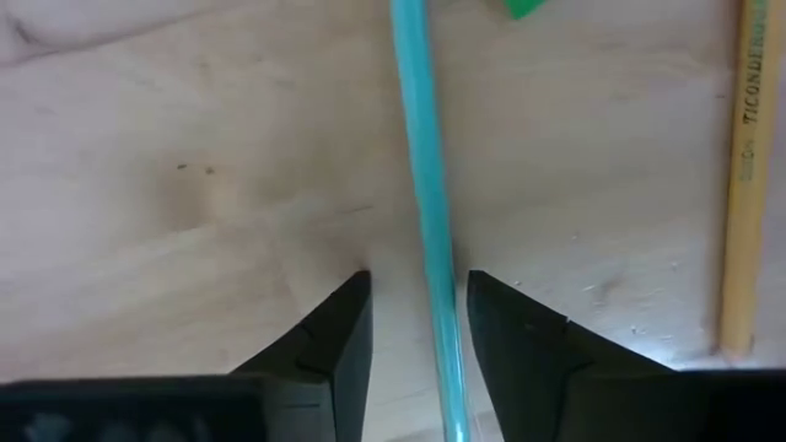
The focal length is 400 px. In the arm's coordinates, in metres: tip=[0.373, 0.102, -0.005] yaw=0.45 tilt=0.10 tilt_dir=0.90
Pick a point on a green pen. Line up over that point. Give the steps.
Green pen: at (429, 184)
Where the gripper would land: (429, 285)
Error right in the picture ≈ -0.002 m
Error up in the picture ≈ 0.029 m
Picture right, in the arm's axes = (cos(yaw), sin(yaw)) = (cos(0.45), sin(0.45)) = (0.900, 0.435)
Picture up, in the arm's axes = (-sin(yaw), cos(yaw)) = (-0.435, 0.900)
Move = error right · picture right + error up · picture up = -0.002 · (0.900, 0.435) + 0.029 · (-0.435, 0.900) = (-0.014, 0.025) m
Goal = tip + move = (0.373, 0.102) + (-0.014, 0.025) = (0.359, 0.127) m
Distance to move = √((-0.014)² + 0.025²) = 0.029 m
Lined up before the move (within 0.02 m)? 0.029 ≥ 0.02, so no
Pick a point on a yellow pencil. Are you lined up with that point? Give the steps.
Yellow pencil: at (746, 173)
Where the gripper would land: (429, 285)
Error right in the picture ≈ 0.085 m
Error up in the picture ≈ 0.030 m
Picture right, in the arm's axes = (cos(yaw), sin(yaw)) = (cos(0.45), sin(0.45)) = (0.900, 0.435)
Picture up, in the arm's axes = (-sin(yaw), cos(yaw)) = (-0.435, 0.900)
Move = error right · picture right + error up · picture up = 0.085 · (0.900, 0.435) + 0.030 · (-0.435, 0.900) = (0.063, 0.064) m
Goal = tip + move = (0.373, 0.102) + (0.063, 0.064) = (0.436, 0.166) m
Distance to move = √(0.063² + 0.064²) = 0.090 m
Lined up (within 0.02 m)? 0.090 ≥ 0.02, so no
